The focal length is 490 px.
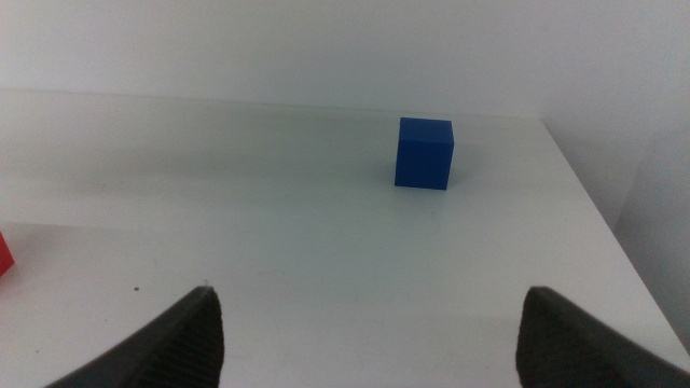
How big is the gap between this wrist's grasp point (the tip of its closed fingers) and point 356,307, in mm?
230

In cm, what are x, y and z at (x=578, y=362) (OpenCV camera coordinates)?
(4.4, 3.2, 9.3)

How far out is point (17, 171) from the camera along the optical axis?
1.532 ft

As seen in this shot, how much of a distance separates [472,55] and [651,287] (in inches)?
13.81

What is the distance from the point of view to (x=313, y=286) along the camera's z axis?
36.1cm

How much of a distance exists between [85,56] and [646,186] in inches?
29.09

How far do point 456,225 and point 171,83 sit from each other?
43.0 centimetres

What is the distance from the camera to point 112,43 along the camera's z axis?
2.049 feet

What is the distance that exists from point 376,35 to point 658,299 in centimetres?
45.5

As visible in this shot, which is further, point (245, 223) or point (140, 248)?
point (245, 223)

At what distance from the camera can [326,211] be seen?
0.441 meters

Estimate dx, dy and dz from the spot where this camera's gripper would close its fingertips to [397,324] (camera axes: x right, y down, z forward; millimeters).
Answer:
(29, 58, 212)

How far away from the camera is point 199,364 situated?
0.101 meters

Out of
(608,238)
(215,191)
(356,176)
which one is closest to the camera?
(608,238)

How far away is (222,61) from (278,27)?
88 mm

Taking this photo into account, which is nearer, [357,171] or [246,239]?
[246,239]

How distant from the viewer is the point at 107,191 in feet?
1.473

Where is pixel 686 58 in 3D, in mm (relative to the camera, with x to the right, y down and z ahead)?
(404, -159, 578)

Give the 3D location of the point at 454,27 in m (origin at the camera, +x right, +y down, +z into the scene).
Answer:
(0.130, -0.197, 0.584)

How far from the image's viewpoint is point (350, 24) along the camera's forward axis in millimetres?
590

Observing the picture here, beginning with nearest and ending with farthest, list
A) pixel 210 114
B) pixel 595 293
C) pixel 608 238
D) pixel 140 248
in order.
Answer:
1. pixel 595 293
2. pixel 140 248
3. pixel 608 238
4. pixel 210 114

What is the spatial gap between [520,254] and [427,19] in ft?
1.047

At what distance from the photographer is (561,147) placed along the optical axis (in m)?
0.655

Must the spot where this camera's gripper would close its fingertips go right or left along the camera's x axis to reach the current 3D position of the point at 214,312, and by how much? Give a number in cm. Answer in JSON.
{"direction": "left", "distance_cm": 3.6}

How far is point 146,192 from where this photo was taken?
451 millimetres

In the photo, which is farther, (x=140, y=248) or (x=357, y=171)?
(x=357, y=171)

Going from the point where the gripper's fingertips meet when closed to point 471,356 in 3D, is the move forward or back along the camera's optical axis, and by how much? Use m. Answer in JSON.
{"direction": "forward", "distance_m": 0.191}
